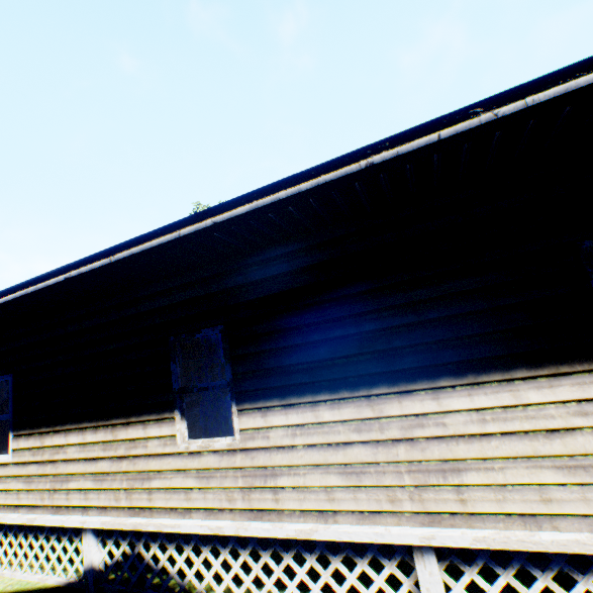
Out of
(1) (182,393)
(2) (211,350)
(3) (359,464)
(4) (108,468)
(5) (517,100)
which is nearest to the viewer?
(5) (517,100)

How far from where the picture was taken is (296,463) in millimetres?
3860

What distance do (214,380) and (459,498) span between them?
257 inches

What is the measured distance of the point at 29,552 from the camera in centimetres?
562

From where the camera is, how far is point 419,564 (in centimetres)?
325

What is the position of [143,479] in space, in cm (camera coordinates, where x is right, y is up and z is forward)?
(-224, -267, 471)

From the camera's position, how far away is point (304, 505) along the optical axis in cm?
376

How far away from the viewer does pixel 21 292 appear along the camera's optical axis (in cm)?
434

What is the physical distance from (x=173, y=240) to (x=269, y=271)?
131 centimetres

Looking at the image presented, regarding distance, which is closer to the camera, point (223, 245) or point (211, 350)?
point (223, 245)

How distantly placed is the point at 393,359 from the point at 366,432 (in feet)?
2.87

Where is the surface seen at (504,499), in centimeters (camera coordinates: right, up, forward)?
(195, -190, 305)

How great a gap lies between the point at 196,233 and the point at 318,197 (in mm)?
1319

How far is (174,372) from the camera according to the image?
15.4 ft

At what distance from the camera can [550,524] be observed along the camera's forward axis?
9.52 feet

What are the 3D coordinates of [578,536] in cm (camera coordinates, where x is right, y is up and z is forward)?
(240, -204, 277)

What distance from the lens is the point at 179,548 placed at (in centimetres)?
576

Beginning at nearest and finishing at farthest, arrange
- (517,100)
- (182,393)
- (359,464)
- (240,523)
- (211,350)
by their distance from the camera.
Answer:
(517,100) < (359,464) < (240,523) < (182,393) < (211,350)

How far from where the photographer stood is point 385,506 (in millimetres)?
3434

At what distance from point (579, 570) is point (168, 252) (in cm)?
520

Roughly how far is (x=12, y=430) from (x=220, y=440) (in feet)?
15.4

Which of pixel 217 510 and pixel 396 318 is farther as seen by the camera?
pixel 217 510

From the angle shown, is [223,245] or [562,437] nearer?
[562,437]
